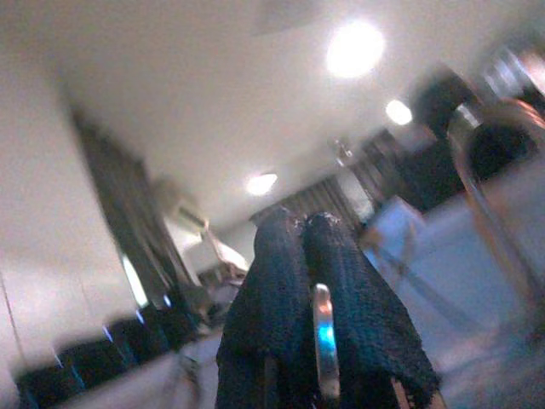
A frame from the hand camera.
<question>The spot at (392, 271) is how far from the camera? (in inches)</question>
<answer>21.2</answer>
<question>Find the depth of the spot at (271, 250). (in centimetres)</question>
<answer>7.5</answer>
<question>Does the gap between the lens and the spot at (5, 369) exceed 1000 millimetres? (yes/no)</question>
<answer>No.</answer>
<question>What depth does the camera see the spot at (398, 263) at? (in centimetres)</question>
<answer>53.8</answer>
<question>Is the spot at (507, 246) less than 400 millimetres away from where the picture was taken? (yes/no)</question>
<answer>No.</answer>
